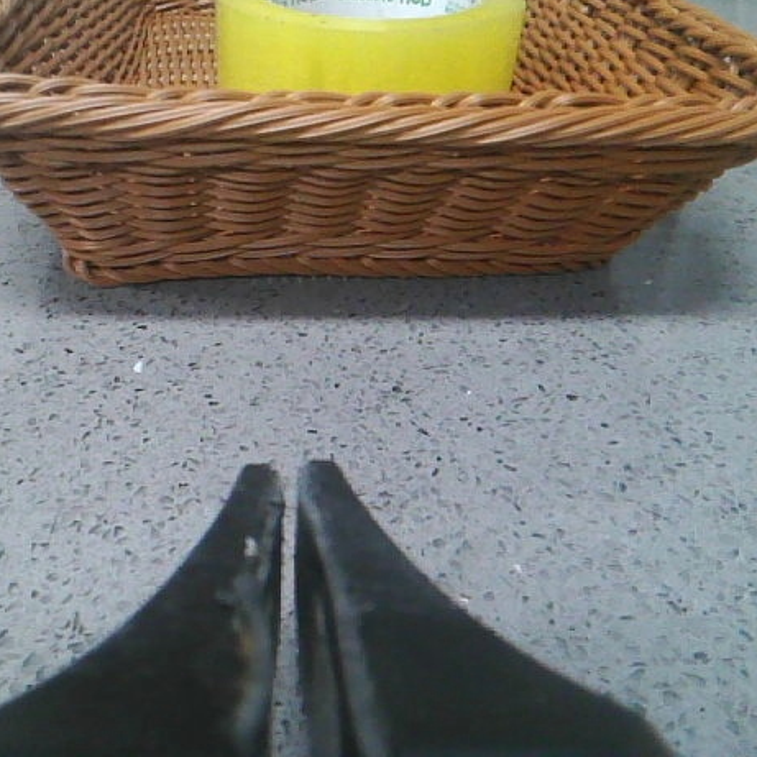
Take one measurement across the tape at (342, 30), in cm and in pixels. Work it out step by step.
Physical size ≈ 10.4 cm
Edge pixels: (217, 31), (521, 31)
Apparent size = 521 − 217 = 304 px
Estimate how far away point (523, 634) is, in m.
0.153
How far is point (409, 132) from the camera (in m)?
0.191
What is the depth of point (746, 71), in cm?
23.7
